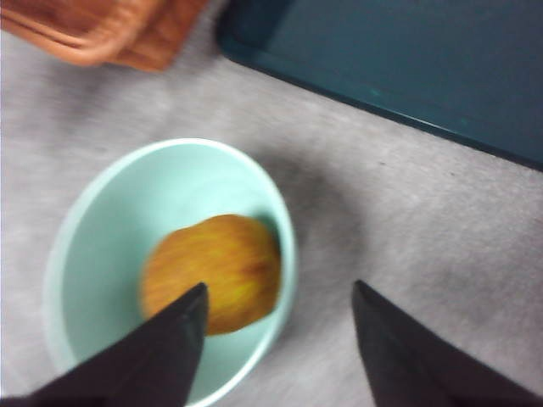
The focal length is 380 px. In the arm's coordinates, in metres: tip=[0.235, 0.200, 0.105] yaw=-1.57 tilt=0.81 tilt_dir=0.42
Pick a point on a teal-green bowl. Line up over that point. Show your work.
Teal-green bowl: pixel (172, 184)
Spot straight below the gripper: (339, 312)
Offset right in the picture ≈ -0.076 m
Offset up in the picture ≈ 0.064 m
Picture right, in the arm's axes = (cos(yaw), sin(yaw)) = (cos(-1.57), sin(-1.57)) = (0.001, -1.000)
Picture up, in the arm's axes = (-sin(yaw), cos(yaw)) = (1.000, 0.001)
Move = offset right · picture right + offset up · picture up = -0.076 · (0.001, -1.000) + 0.064 · (1.000, 0.001) = (0.064, 0.076) m
Goal = tip + move = (0.235, 0.200) + (0.064, 0.076) = (0.299, 0.276) m
Length of the move = √(0.064² + 0.076²) = 0.099 m
Lined up to begin with (within 0.02 m)? 0.099 ≥ 0.02, so no
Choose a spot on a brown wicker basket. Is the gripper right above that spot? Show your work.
Brown wicker basket: pixel (144, 47)
Spot straight below the gripper: (339, 312)
Offset right in the picture ≈ -0.106 m
Offset up in the picture ≈ 0.160 m
Picture right, in the arm's axes = (cos(yaw), sin(yaw)) = (cos(-1.57), sin(-1.57)) = (0.001, -1.000)
Picture up, in the arm's axes = (-sin(yaw), cos(yaw)) = (1.000, 0.001)
Move = offset right · picture right + offset up · picture up = -0.106 · (0.001, -1.000) + 0.160 · (1.000, 0.001) = (0.160, 0.106) m
Goal = tip + move = (0.235, 0.200) + (0.160, 0.106) = (0.395, 0.306) m
Length of the move = √(0.160² + 0.106²) = 0.192 m
Lined up (within 0.02 m)? 0.192 ≥ 0.02, so no
